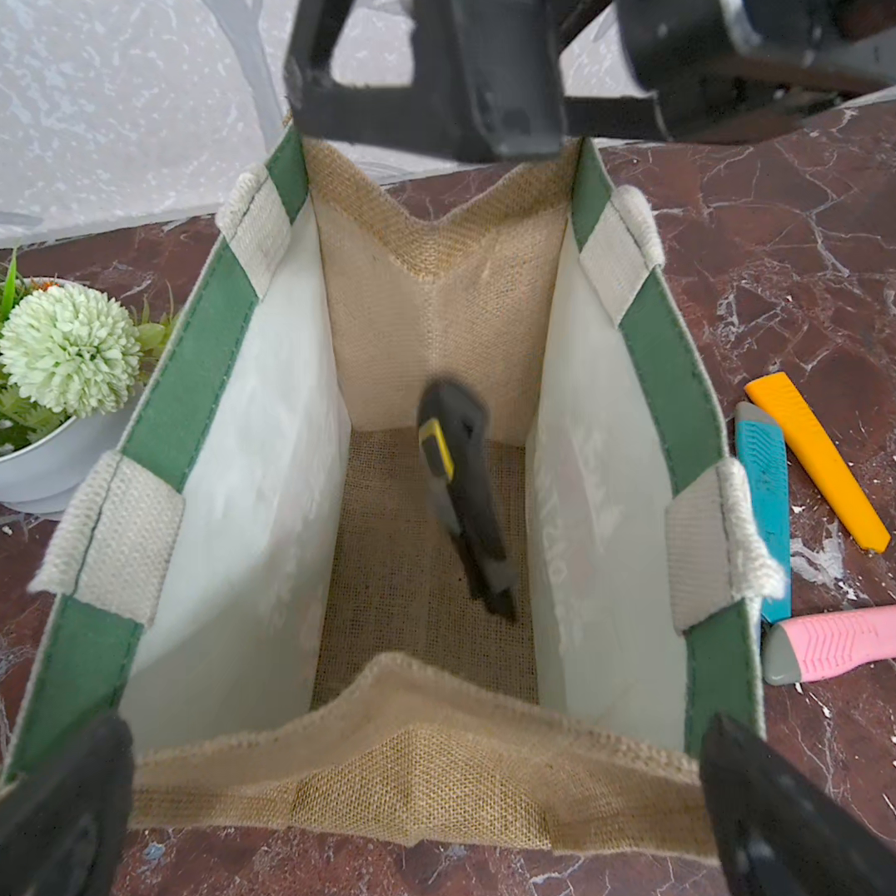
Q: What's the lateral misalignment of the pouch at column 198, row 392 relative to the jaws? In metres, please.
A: 0.077 m to the left.
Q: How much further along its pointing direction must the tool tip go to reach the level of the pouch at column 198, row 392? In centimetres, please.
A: 11.6 cm.
